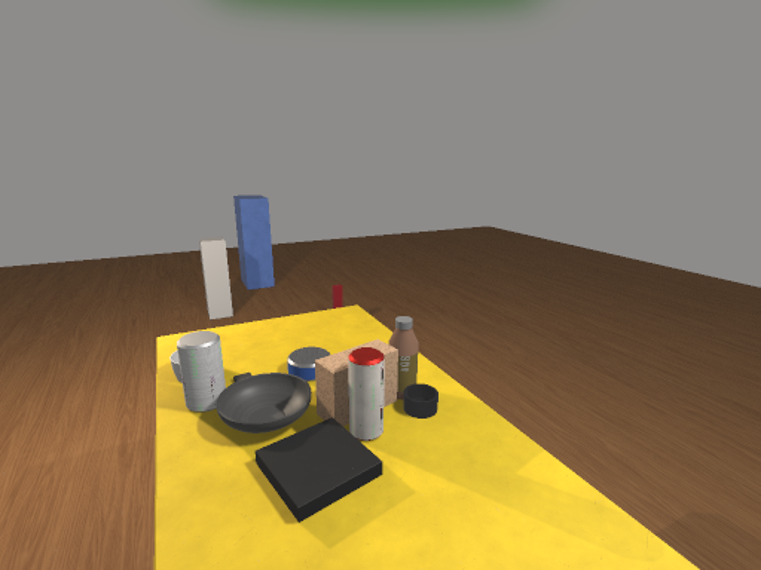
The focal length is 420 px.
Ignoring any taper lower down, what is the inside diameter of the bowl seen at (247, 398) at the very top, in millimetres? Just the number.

140

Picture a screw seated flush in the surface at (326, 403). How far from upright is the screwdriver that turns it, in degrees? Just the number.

90

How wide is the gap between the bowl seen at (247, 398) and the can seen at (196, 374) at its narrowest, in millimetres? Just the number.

17

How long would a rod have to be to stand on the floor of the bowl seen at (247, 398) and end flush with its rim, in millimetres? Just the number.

40

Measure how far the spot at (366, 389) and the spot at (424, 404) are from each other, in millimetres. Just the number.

127

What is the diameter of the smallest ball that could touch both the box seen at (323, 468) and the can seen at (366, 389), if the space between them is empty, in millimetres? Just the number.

12

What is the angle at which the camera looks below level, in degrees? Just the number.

17

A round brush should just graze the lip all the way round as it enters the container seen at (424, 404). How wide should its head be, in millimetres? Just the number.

51

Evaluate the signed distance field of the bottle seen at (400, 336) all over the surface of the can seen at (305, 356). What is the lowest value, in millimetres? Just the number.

125

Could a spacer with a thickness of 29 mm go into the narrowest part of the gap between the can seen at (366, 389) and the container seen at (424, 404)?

Yep

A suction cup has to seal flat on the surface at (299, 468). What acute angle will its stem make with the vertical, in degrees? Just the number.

0

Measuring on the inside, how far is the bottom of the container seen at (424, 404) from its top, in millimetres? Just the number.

26

